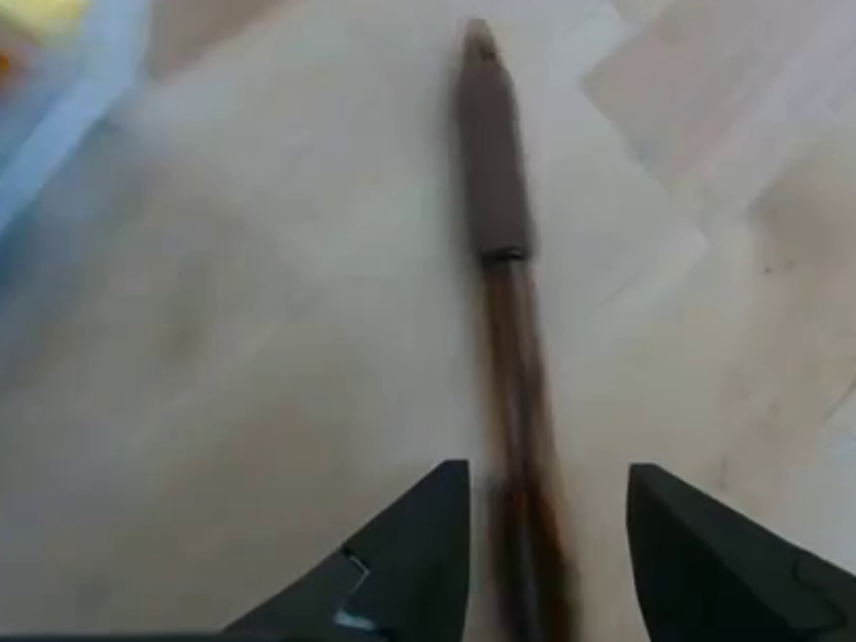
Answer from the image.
I need to point straight at the brownish pen @ [531, 556]. How much left/right, how much up/down? Answer: Left by 0.3 cm and down by 1.4 cm.
